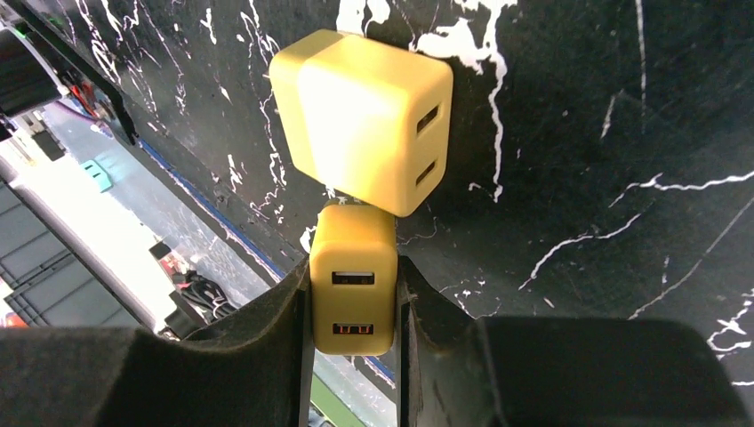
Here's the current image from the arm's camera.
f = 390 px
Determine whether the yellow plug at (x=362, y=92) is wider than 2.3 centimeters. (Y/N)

Y.

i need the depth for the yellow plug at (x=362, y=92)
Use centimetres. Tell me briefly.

About 9.1 centimeters.

